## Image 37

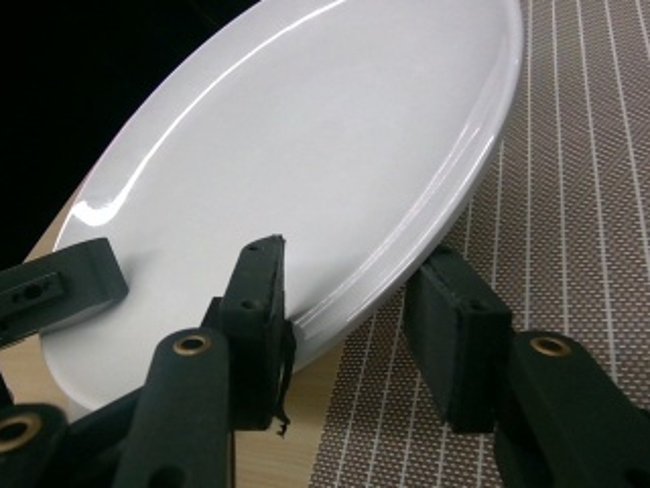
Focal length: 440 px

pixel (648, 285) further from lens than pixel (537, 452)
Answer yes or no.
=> yes
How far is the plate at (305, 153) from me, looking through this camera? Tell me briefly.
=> 17 cm, roughly.
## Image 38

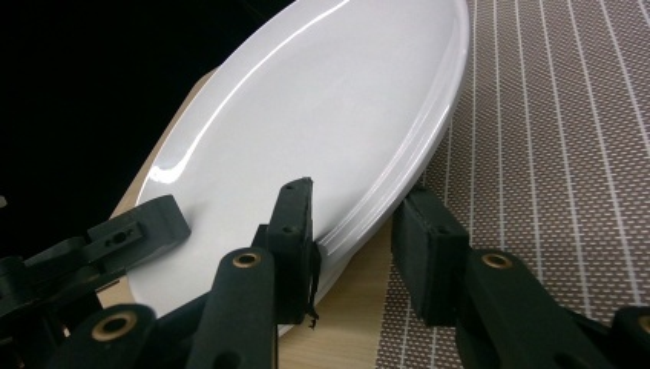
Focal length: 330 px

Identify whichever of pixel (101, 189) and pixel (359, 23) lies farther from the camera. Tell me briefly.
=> Pixel (101, 189) is further.
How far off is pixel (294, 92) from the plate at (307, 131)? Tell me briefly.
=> My estimate is 4 cm.
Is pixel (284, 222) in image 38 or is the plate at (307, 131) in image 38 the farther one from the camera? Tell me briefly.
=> I think the plate at (307, 131) in image 38.
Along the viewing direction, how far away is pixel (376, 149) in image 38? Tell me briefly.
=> About 13 cm.
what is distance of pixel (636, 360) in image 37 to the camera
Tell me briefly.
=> It's roughly 14 cm from the lens.
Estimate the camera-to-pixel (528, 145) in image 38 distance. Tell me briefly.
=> 16 cm from the camera.
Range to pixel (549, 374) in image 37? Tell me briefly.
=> 6 cm.
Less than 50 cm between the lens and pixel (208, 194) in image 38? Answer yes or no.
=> yes
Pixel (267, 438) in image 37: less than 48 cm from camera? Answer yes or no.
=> yes
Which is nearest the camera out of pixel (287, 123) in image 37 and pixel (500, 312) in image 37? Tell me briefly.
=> Pixel (500, 312) in image 37, it seems.
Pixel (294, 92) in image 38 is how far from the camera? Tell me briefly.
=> Approximately 20 cm.
